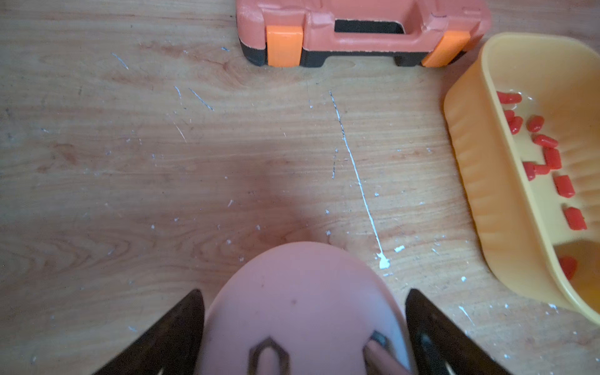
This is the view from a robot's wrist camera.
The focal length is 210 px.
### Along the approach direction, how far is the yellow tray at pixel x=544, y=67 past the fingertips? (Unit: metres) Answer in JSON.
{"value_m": 0.207}

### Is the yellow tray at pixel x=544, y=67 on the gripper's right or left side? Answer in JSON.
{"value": "right"}

